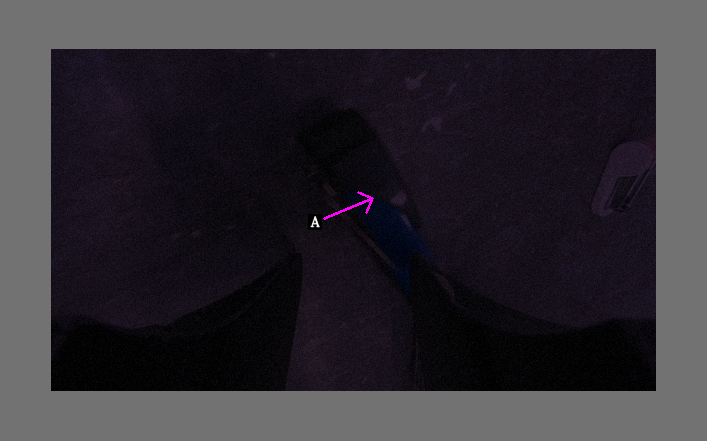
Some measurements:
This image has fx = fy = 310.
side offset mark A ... right 0.8 cm
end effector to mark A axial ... 1.2 cm
